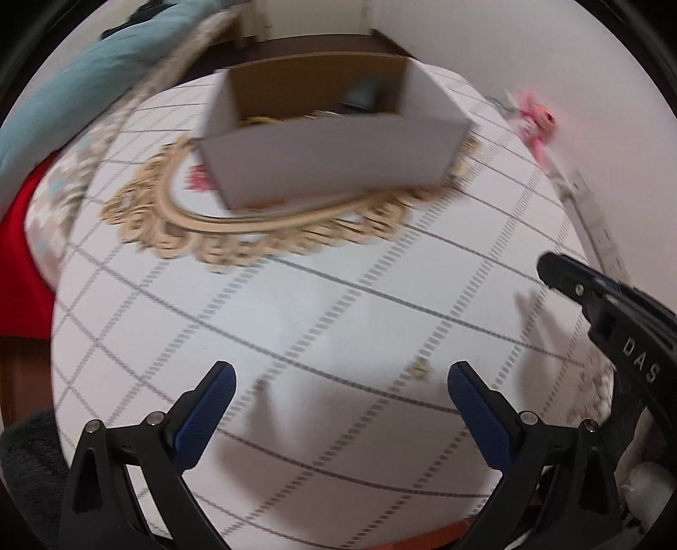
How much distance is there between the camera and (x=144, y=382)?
132 mm

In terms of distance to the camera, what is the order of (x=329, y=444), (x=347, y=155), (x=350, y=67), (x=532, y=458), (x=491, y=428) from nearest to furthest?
1. (x=532, y=458)
2. (x=491, y=428)
3. (x=329, y=444)
4. (x=347, y=155)
5. (x=350, y=67)

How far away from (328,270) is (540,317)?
0.172 meters

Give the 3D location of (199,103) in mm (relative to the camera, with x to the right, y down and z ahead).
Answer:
(-185, -241, 238)

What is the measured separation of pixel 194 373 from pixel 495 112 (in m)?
0.462

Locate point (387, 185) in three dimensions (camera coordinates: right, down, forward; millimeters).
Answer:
(36, -79, 186)

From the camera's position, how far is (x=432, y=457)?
0.128 meters

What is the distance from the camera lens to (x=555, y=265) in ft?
0.363

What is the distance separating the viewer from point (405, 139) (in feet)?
0.469

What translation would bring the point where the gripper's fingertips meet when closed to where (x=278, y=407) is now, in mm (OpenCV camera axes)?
(-36, 34, 5)

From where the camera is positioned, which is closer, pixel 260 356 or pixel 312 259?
pixel 260 356

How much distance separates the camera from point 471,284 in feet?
0.552

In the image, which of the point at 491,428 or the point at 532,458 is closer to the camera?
the point at 532,458

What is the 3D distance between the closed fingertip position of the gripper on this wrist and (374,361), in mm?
28

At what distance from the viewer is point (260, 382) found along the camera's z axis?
0.140 m

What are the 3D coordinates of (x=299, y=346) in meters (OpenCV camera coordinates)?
(-0.024, 0.035, 0.149)

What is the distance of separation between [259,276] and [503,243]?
0.625ft

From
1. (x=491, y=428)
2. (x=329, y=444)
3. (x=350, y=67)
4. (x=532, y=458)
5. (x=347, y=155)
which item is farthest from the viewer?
(x=350, y=67)

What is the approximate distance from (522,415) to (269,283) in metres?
0.151

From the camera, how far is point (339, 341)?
15.1 cm

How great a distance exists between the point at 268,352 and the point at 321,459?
2.80 inches

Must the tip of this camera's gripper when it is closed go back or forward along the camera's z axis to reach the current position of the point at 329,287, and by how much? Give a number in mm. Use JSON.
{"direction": "forward", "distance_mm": 31}

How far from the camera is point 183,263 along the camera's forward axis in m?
0.163

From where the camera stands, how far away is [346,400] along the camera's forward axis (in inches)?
5.49

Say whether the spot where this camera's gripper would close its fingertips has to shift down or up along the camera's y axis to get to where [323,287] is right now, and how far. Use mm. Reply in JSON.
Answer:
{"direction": "up", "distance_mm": 35}

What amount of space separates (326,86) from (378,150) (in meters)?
0.117

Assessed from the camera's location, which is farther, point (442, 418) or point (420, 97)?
point (420, 97)
